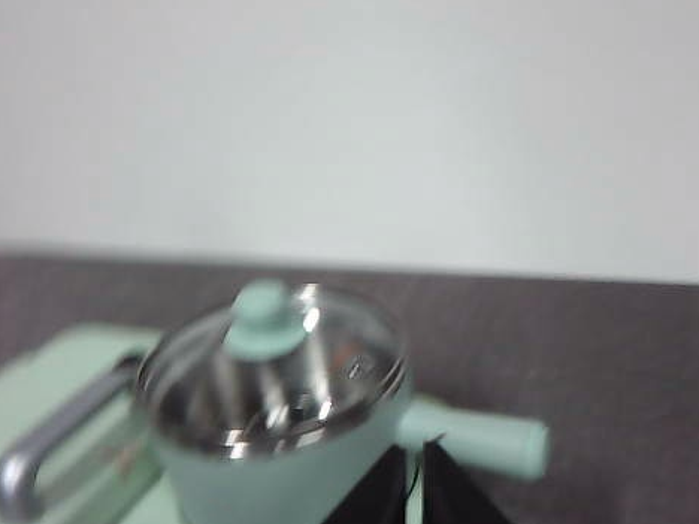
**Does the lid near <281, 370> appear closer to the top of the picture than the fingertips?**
yes

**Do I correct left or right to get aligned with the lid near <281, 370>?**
left

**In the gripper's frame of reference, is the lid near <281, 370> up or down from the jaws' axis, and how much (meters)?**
down by 0.113

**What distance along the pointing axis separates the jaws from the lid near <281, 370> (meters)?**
0.262

